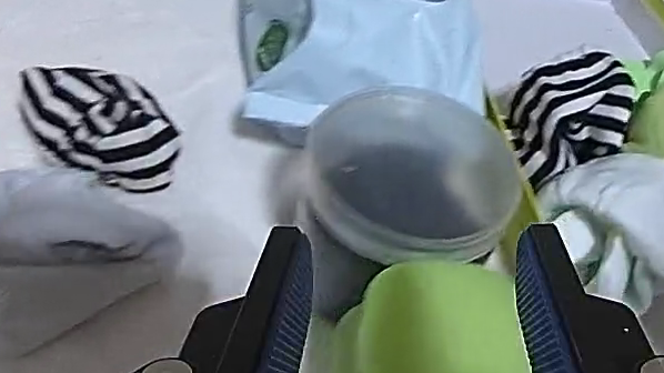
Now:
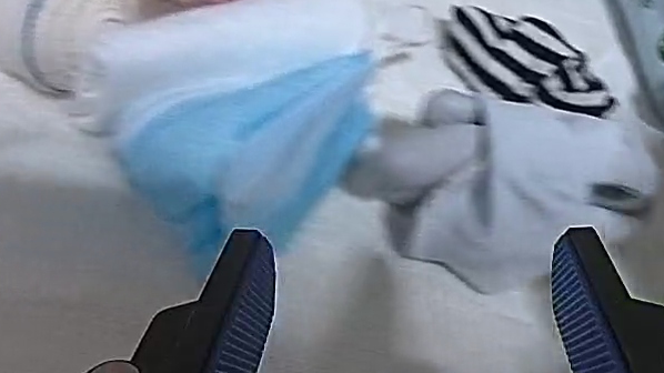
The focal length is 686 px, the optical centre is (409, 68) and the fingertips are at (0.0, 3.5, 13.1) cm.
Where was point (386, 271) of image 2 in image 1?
out of view
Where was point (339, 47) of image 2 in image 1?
out of view
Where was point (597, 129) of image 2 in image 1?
[52, 185]
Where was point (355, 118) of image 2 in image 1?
out of view
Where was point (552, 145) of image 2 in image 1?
out of view
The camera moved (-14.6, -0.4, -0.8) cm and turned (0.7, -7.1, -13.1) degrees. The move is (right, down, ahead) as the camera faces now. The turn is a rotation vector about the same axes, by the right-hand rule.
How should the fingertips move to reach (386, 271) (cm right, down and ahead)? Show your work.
Same point in image 1: out of view, so can't triangulate
Depth by eye ≈ 19.7 cm
Right of the camera ≈ -0.7 cm
Down from the camera ≈ 6.0 cm
From the fingertips = (right, down, depth) - fingertips = (-0.7, 6.0, 19.7) - (0.0, 3.5, 13.1) = (-0.7, 2.5, 6.6) cm
If I closed now, would that point be between the fingertips? no
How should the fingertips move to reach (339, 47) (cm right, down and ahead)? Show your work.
Same point in image 1: out of view, so can't triangulate
Depth by eye ≈ 21.7 cm
Right of the camera = (x - centre x) * depth / focal length = (339 - 409) * 21.7 / 686 = -2.2 cm
Down from the camera = (y - centre y) * depth / focal length = (47 - 68) * 21.7 / 686 = -0.7 cm
From the fingertips = (right, down, depth) - fingertips = (-2.2, -0.7, 21.7) - (0.0, 3.5, 13.1) = (-2.2, -4.2, 8.6) cm
If I closed now, would that point be between the fingertips? no
